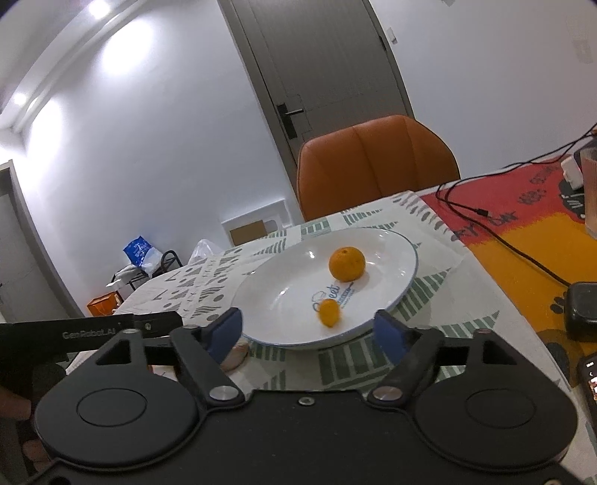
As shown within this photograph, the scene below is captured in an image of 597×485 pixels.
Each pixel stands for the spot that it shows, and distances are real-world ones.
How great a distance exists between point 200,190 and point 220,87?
2.322 feet

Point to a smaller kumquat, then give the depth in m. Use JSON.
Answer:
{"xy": [330, 312], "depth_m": 0.258}

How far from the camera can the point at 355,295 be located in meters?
0.296

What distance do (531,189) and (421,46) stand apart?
110.6 cm

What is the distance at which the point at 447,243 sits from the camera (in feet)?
0.968

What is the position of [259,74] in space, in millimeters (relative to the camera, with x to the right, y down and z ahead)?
(-298, -1066, 1474)

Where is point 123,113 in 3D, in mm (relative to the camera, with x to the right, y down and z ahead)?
(-1337, -966, 1529)

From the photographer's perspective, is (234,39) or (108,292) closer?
(234,39)

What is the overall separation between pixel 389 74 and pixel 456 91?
654 mm

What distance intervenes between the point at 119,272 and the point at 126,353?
2214 mm

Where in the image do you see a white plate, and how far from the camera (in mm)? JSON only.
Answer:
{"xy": [284, 276], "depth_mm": 363}

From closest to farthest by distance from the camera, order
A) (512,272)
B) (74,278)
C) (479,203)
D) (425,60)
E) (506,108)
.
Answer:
(512,272)
(479,203)
(506,108)
(425,60)
(74,278)

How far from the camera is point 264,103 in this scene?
1.551 metres

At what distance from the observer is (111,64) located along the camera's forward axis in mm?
1363

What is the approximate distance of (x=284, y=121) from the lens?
1.599m

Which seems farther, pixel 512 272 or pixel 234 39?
pixel 234 39

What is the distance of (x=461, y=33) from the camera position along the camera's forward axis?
678mm

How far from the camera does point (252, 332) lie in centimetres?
26.5

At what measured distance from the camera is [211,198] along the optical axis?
5.903 feet
